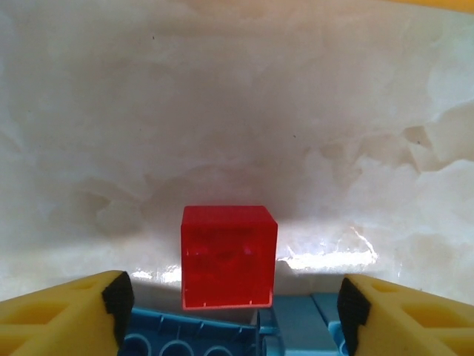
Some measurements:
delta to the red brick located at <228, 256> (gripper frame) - Left 0.2 centimeters; up 0.5 centimeters; forward 0.9 centimeters
